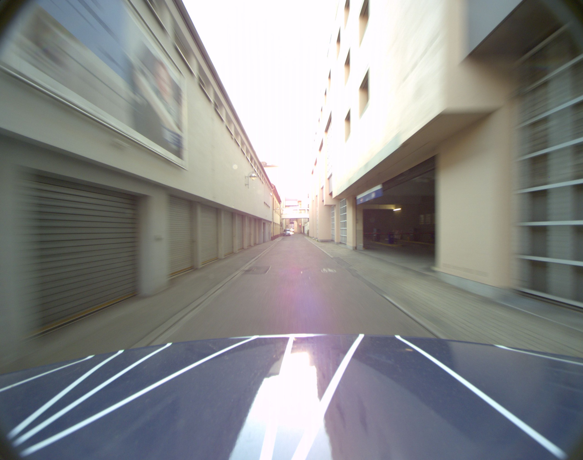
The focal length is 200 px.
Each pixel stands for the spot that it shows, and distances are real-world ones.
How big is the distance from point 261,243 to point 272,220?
27.3 feet

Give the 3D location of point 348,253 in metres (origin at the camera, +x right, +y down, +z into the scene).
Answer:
(3.37, 1.30, 12.33)

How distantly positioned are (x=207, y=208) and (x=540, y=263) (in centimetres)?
968

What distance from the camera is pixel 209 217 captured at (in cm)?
970

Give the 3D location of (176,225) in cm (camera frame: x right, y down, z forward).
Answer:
(-388, -22, 685)

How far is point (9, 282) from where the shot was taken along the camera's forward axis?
2.37 metres

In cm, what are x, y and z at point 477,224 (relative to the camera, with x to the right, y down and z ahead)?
(382, -16, 424)

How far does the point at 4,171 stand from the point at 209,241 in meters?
7.29

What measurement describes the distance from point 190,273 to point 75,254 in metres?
4.46

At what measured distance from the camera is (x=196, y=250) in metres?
7.82

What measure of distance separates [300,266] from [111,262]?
6712 millimetres

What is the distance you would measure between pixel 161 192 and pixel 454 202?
7.03 metres

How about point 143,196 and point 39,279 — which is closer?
point 39,279

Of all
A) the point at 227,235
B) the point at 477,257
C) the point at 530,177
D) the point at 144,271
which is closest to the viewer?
the point at 530,177

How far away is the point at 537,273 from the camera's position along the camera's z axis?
3.59 meters

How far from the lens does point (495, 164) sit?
12.6 feet

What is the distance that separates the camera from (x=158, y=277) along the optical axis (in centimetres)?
499

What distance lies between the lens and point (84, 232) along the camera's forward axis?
3.58m

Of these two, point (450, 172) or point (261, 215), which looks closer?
point (450, 172)

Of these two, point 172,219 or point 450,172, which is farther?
point 172,219

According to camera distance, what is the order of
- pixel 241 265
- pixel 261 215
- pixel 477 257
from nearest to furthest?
pixel 477 257, pixel 241 265, pixel 261 215

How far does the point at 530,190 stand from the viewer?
365 cm

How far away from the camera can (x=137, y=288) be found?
182 inches
